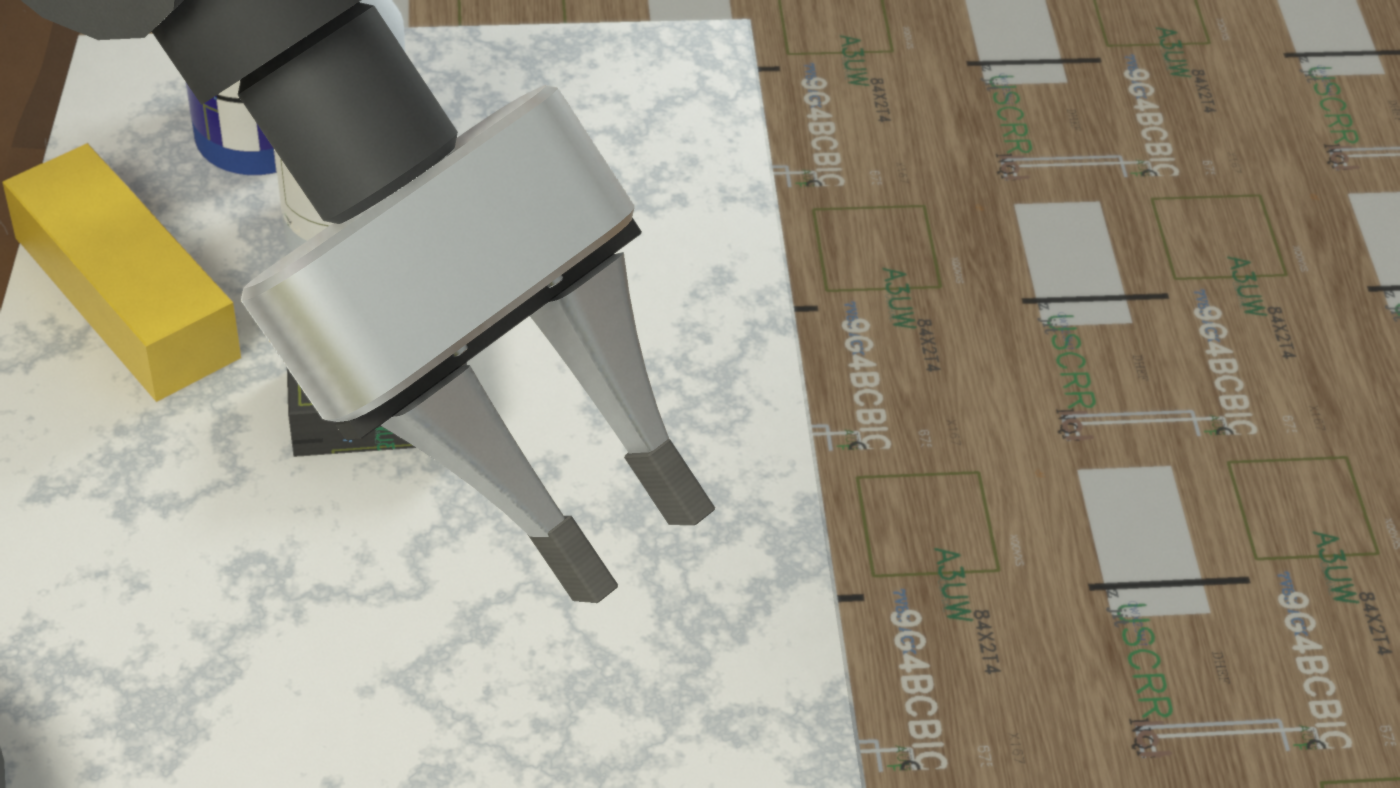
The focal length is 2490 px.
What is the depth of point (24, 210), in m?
1.041
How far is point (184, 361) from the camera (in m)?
1.012
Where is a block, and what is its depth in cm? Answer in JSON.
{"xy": [123, 271], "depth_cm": 101.6}
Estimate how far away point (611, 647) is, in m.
0.947
